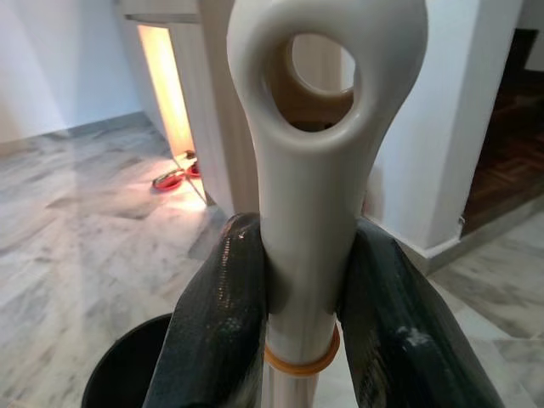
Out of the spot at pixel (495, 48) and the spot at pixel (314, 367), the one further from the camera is the spot at pixel (495, 48).
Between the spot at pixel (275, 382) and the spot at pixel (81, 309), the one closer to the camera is the spot at pixel (275, 382).
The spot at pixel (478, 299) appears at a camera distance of nine hundred sixty-eight millimetres.
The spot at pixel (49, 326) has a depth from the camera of one thousand thirty millimetres.
